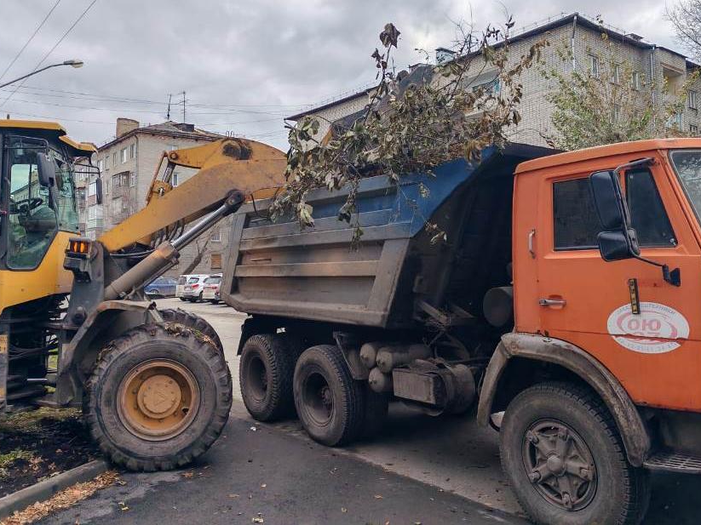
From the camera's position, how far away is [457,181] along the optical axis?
17.0ft

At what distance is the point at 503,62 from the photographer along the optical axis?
19.0ft

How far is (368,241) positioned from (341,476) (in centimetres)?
214

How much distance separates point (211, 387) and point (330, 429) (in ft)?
4.86

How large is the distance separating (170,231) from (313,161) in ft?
5.85

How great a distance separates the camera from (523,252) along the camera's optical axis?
188 inches

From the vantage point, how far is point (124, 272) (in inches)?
258

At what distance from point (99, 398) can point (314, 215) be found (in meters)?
2.72

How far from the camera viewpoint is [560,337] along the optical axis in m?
4.43

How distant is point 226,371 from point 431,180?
2546 mm

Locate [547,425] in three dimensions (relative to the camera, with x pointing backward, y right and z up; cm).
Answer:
(-444, 136, -112)

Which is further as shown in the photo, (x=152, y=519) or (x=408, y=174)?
(x=408, y=174)

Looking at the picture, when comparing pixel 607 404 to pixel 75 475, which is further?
pixel 75 475

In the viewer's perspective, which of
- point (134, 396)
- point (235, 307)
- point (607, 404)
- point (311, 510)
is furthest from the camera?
point (235, 307)

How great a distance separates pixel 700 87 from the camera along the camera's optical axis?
697 inches

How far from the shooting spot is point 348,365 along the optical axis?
6.47 meters

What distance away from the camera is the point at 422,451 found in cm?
652

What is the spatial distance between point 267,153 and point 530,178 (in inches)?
135

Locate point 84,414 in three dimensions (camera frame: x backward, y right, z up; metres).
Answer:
(-5.61, -2.36, -1.35)

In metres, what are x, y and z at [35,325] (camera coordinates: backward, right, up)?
(-6.32, -3.16, -0.63)

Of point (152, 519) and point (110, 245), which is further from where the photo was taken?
point (110, 245)

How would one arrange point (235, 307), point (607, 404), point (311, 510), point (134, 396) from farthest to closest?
point (235, 307) > point (134, 396) > point (311, 510) > point (607, 404)

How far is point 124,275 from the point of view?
6438 millimetres
